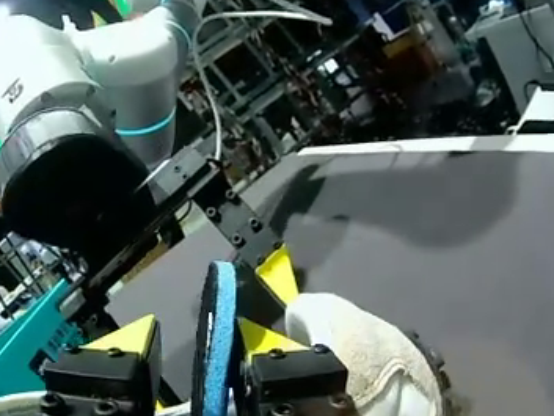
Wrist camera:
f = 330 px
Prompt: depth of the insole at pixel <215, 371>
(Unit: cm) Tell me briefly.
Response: Depth: 9.2 centimeters.

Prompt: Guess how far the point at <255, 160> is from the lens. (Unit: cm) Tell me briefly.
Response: About 249.6 centimeters.

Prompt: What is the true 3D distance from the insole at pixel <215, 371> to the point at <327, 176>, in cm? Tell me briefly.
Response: About 53.0 centimeters apart.

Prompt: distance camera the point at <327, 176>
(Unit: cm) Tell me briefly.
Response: Its depth is about 60.0 centimeters.

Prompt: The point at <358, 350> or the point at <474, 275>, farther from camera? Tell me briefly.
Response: The point at <474, 275> is farther.

